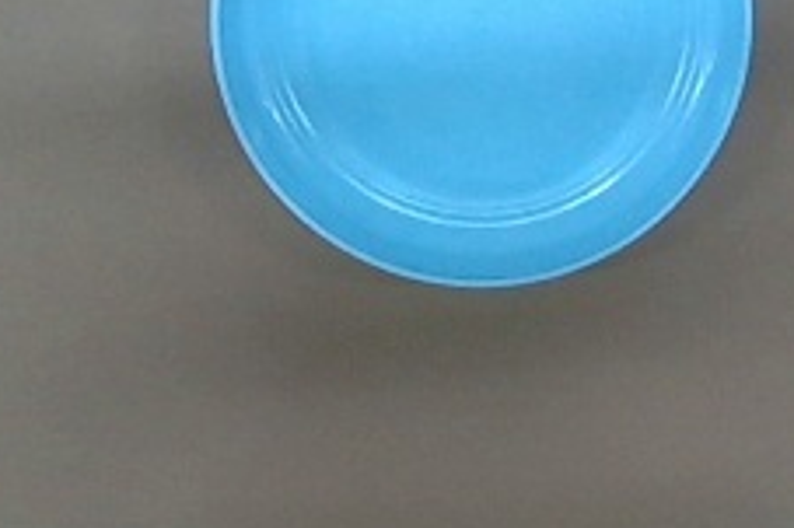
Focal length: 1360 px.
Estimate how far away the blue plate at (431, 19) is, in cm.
49.8
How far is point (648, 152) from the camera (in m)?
0.518
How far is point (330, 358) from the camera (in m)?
0.550
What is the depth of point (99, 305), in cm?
54.4
